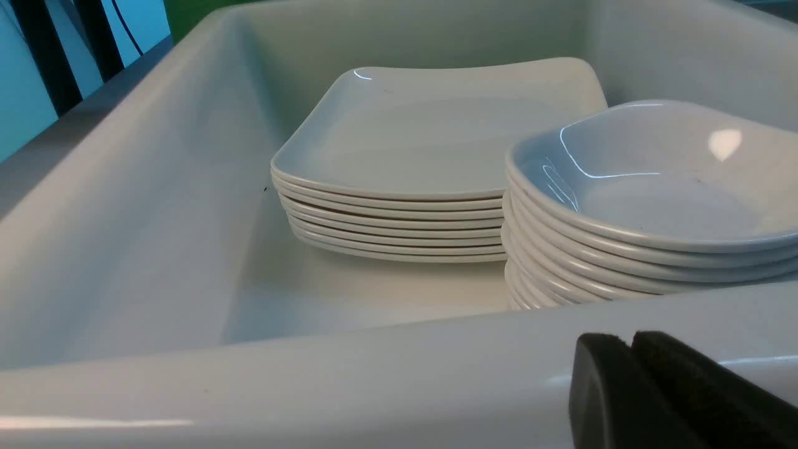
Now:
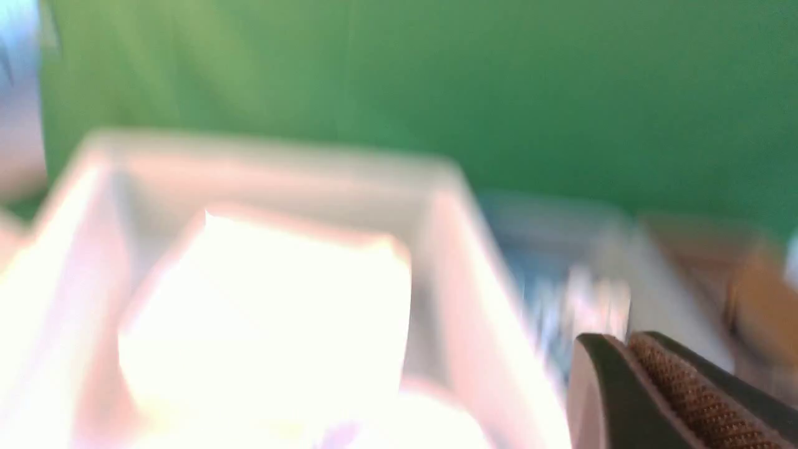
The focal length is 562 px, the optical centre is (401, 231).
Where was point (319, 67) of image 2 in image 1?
out of view
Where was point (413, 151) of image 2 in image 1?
out of view
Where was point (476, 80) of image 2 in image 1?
out of view
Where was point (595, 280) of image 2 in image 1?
out of view
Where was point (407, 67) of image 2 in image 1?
out of view
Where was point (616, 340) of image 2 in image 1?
on the gripper
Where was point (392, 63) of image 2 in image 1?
out of view
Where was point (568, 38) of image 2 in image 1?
out of view
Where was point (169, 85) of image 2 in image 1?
out of view
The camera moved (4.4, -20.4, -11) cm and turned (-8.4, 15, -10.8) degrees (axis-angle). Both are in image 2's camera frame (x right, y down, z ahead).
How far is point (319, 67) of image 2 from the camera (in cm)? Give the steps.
In image 1: out of view, so can't triangulate
Estimated depth: about 59.7 cm
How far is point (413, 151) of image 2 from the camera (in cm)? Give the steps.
In image 1: out of view, so can't triangulate
Estimated depth: about 66.7 cm
